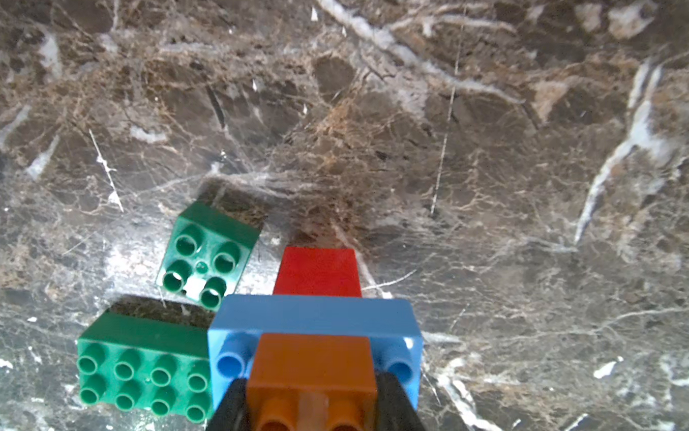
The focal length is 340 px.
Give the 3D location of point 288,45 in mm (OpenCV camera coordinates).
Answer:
(-22, -63, 130)

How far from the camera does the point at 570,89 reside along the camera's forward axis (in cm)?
14.1

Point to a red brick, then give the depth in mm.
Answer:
[318,273], 141 mm

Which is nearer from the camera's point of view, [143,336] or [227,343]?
[227,343]

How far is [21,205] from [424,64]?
186mm

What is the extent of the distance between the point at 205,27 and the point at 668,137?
190 mm

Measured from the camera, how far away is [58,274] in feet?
0.505

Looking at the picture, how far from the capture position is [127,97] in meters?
0.132

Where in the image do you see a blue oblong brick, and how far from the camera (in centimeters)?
(314, 319), 10.8 centimeters

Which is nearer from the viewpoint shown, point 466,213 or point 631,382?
point 466,213

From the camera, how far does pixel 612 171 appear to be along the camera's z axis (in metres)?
0.153

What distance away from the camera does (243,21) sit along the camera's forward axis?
0.414 ft

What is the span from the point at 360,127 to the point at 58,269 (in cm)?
15.6

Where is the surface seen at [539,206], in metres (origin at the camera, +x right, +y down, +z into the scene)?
(0.083, -0.004, 0.156)

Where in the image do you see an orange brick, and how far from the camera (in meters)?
[314,360], 0.092 meters

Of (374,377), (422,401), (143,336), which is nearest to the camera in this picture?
(374,377)

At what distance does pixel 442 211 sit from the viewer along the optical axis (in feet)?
0.506

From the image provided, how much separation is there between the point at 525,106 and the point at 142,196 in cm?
16.6

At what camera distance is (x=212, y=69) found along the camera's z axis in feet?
0.429

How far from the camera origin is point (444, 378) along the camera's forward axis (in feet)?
0.596
